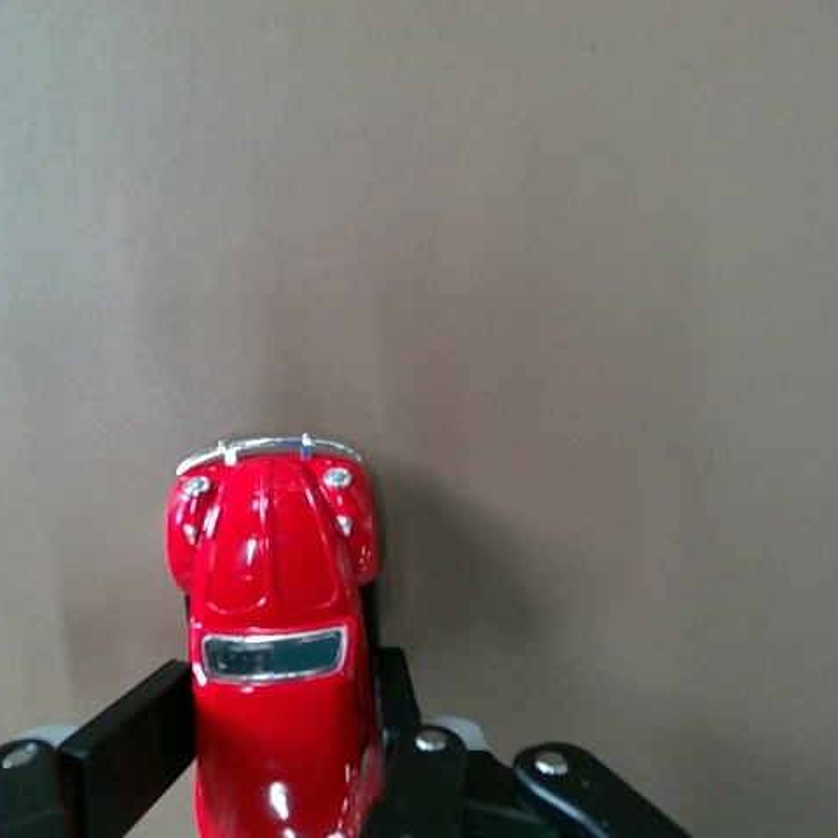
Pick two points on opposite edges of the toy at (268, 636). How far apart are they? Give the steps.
Physical span ≈ 3.6 cm
Edges: (189, 638), (365, 635)
Span in the image = √((365 - 189)² + (638 - 635)²) = 176 px
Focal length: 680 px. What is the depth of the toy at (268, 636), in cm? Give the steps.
Distance from the camera = focal length · physical span / span in the image = 680 · 3.6 / 176 = 13.9 cm
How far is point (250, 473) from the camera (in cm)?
14.5
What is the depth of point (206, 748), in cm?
13.8
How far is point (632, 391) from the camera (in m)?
0.17
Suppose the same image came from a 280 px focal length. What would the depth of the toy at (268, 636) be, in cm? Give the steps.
Distance from the camera = focal length · physical span / span in the image = 280 · 3.6 / 176 = 5.7 cm
